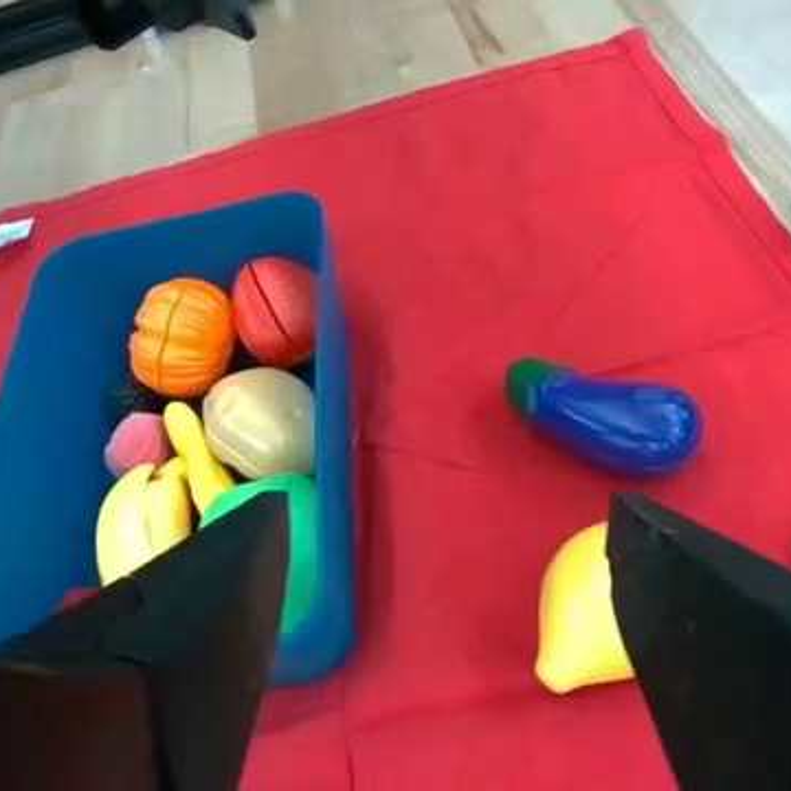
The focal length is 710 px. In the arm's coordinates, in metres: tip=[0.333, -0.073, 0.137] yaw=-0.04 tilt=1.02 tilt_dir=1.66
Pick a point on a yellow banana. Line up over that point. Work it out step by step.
Yellow banana: pixel (143, 524)
Going straight down, the gripper lands at: (516, 736)
Offset right in the picture: about -0.122 m
Offset up in the picture: about 0.070 m
Picture right, in the arm's axes = (cos(yaw), sin(yaw)) = (cos(-0.04), sin(-0.04)) = (0.999, -0.040)
Picture up, in the arm's axes = (-sin(yaw), cos(yaw)) = (0.040, 0.999)
Move = offset right * picture right + offset up * picture up = -0.122 * (0.999, -0.040) + 0.070 * (0.040, 0.999) = (-0.119, 0.075) m
Target = tip + move = (0.333, -0.073) + (-0.119, 0.075) = (0.214, 0.002) m
Distance to move = sqrt((-0.119)^2 + 0.075^2) = 0.141 m
Lined up already (within 0.02 m)? 0.141 >= 0.02, so no
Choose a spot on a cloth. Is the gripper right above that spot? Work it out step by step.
Cloth: pixel (447, 552)
Going straight down, the gripper lands at: (516, 736)
Offset right in the picture: about -0.019 m
Offset up in the picture: about 0.062 m
Picture right, in the arm's axes = (cos(yaw), sin(yaw)) = (cos(-0.04), sin(-0.04)) = (0.999, -0.040)
Picture up, in the arm's axes = (-sin(yaw), cos(yaw)) = (0.040, 0.999)
Move = offset right * picture right + offset up * picture up = -0.019 * (0.999, -0.040) + 0.062 * (0.040, 0.999) = (-0.017, 0.063) m
Target = tip + move = (0.333, -0.073) + (-0.017, 0.063) = (0.316, -0.010) m
Distance to move = sqrt((-0.017)^2 + 0.063^2) = 0.065 m
Lined up (within 0.02 m)? 0.065 >= 0.02, so no
